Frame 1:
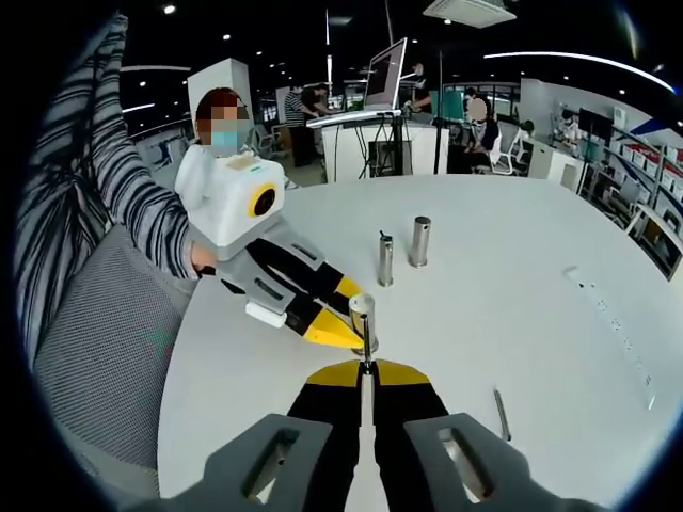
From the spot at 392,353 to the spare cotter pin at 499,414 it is 12.1cm.
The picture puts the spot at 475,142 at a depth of 189.3cm.
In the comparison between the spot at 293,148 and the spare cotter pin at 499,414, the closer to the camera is the spare cotter pin at 499,414.
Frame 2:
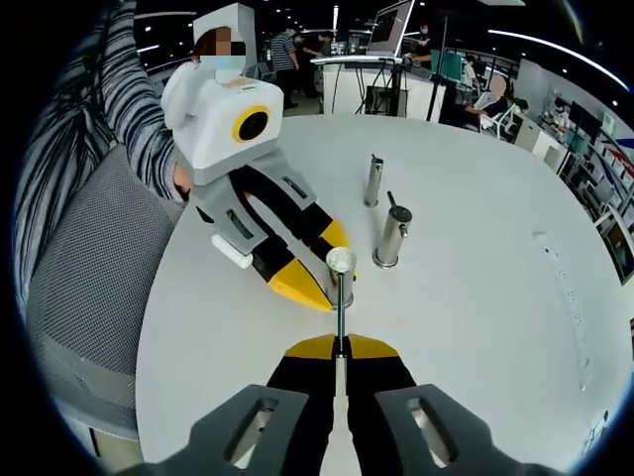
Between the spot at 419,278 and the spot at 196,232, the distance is 27.5cm.
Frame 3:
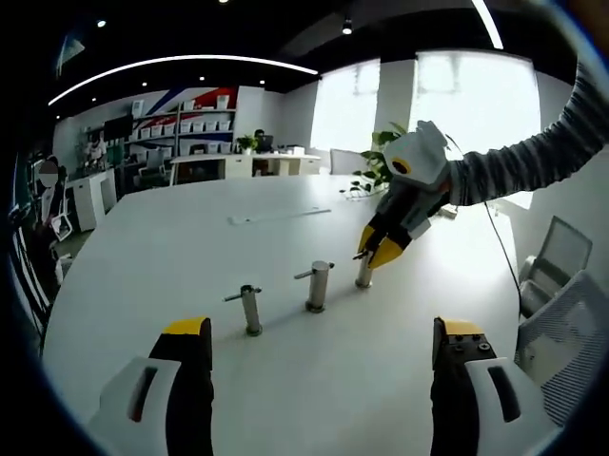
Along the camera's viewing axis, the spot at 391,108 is 238.7cm out.
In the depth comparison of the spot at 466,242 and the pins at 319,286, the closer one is the pins at 319,286.
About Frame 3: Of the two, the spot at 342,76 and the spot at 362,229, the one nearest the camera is the spot at 362,229.
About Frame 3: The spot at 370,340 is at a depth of 20.2cm.
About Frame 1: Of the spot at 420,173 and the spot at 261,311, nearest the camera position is the spot at 261,311.
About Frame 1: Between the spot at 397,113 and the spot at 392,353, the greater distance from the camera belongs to the spot at 397,113.
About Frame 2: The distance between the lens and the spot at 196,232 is 23.8cm.
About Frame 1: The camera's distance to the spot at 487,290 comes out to 24.4cm.
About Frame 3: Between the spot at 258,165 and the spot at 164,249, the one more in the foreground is the spot at 164,249.
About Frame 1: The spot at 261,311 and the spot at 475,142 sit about 253.9cm from each other.
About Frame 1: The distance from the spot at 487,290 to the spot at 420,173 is 196.9cm.
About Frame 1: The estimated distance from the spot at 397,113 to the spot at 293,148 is 351.1cm.
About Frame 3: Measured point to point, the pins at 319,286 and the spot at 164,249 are 31.4cm apart.
